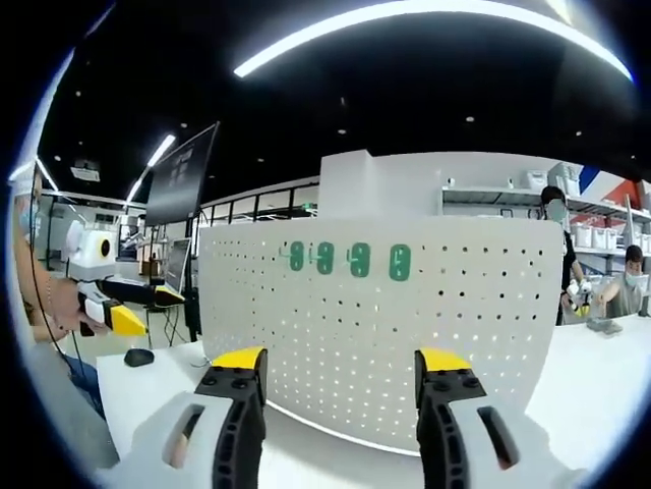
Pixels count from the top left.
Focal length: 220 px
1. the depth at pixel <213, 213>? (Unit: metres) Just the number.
5.125
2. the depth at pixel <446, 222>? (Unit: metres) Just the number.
0.229
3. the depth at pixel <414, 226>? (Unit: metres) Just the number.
0.246
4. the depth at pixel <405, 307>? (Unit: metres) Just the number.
0.247
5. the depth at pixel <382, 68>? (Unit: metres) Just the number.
1.495
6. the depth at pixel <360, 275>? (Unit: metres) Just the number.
0.276
